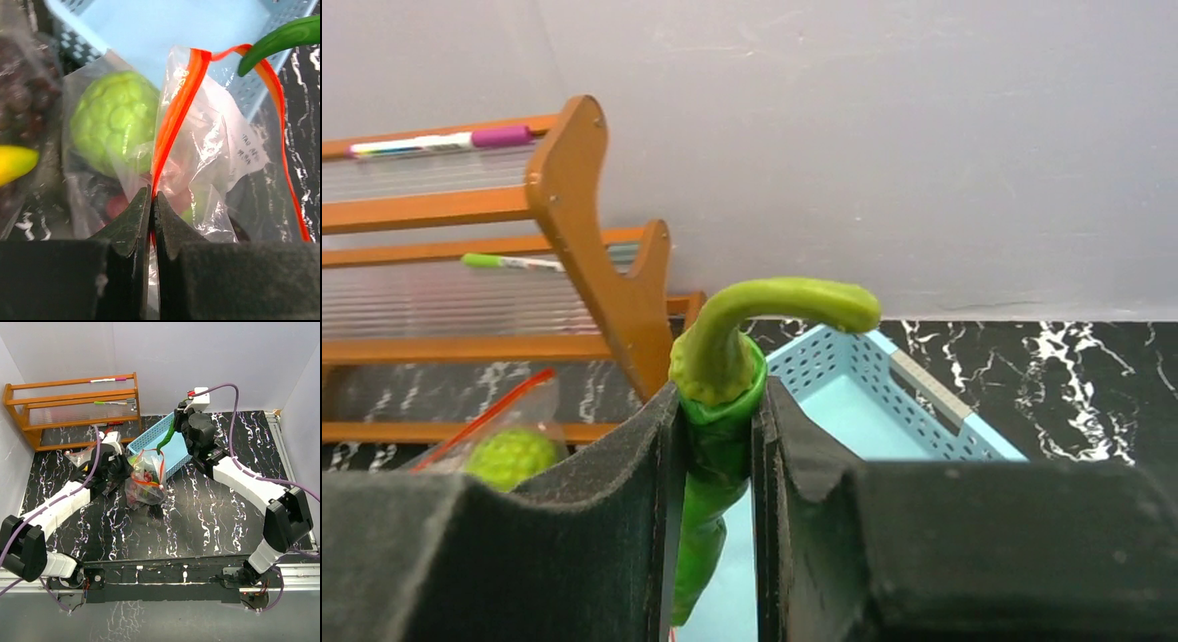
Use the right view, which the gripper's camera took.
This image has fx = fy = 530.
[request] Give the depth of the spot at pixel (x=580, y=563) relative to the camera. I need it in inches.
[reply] about 2.2in
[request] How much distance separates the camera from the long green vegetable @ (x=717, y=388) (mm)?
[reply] about 118mm
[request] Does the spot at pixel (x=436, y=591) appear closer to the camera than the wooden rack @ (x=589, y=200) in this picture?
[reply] yes
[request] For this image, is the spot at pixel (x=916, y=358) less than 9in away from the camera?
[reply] no
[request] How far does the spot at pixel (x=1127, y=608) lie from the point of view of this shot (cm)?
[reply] about 2.9cm
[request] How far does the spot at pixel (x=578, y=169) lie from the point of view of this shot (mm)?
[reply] about 322mm
